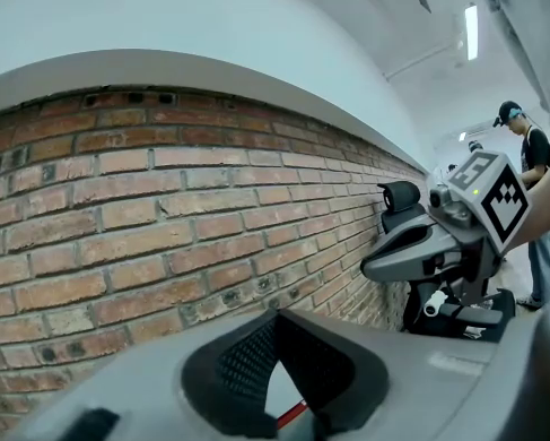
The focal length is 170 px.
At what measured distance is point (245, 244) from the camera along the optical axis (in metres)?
0.415

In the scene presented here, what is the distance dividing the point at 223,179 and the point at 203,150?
0.284 feet

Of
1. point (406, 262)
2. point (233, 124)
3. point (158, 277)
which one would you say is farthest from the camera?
point (233, 124)

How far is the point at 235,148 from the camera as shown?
0.442 metres

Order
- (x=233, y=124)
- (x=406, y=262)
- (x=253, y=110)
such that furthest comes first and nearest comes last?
(x=253, y=110) → (x=233, y=124) → (x=406, y=262)

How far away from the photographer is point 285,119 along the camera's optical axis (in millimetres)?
577

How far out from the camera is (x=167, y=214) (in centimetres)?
32.2

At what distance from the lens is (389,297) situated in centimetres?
88.6

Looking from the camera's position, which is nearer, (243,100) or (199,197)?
(199,197)

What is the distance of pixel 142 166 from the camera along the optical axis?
302 millimetres

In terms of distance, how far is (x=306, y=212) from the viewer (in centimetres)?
55.9

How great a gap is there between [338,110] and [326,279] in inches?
24.65

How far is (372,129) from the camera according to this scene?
2.448ft

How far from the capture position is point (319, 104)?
1.696 feet

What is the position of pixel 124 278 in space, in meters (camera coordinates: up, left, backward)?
(-0.109, 0.289, -0.252)

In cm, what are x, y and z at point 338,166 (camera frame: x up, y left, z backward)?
(24.3, -28.4, -72.9)

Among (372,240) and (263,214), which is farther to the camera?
(372,240)

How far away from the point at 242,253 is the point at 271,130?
404 millimetres

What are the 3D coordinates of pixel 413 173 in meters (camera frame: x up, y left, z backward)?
(0.669, -1.926, -1.967)

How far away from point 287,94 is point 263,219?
382 mm

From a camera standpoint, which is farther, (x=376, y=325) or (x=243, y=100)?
(x=376, y=325)

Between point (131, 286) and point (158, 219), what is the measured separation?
0.144 meters

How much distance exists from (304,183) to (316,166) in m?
0.116
